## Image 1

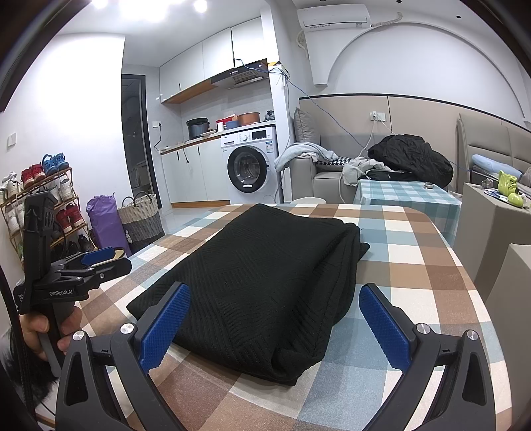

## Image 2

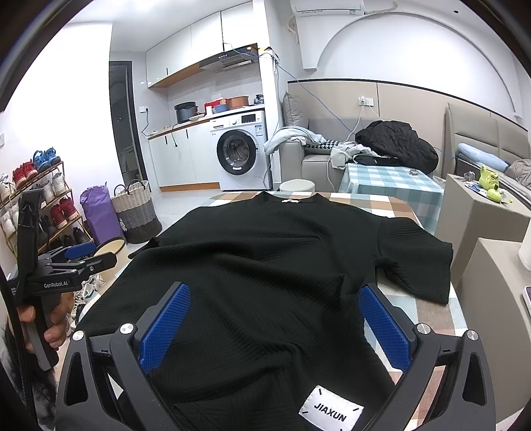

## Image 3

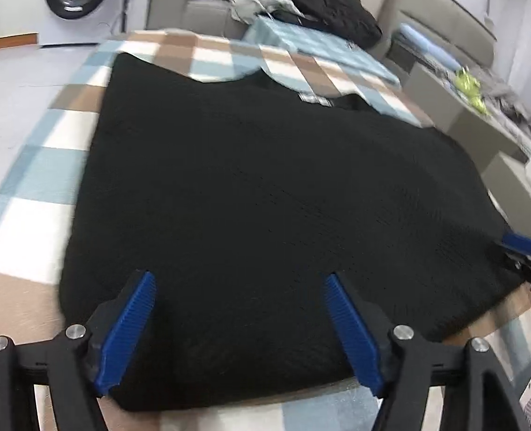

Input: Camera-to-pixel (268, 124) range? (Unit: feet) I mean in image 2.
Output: Pixel (268, 124) lies at roughly 6.5 feet from the camera.
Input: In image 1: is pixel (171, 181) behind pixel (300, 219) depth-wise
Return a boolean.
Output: true
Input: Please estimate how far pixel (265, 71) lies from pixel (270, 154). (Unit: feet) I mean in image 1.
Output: The distance separating pixel (265, 71) and pixel (270, 154) is roughly 3.9 feet.
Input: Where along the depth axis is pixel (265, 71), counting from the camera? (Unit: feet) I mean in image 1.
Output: Relative to the camera, pixel (265, 71) sits at a depth of 6.6 feet.
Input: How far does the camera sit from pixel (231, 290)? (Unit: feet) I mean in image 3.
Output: Pixel (231, 290) is at a depth of 0.5 feet.
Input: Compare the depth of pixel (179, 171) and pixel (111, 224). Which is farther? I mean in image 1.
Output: In terms of distance to the camera, between pixel (179, 171) and pixel (111, 224) the larger belongs to pixel (179, 171).
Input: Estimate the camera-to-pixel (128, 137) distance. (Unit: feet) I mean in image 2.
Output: The estimated depth of pixel (128, 137) from the camera is 8.5 feet.
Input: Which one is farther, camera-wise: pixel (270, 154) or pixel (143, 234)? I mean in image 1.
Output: Of pixel (270, 154) and pixel (143, 234), the more remote from the camera is pixel (270, 154).
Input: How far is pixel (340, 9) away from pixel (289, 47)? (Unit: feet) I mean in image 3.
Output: A straight line from pixel (340, 9) to pixel (289, 47) would be 3.2 feet long.
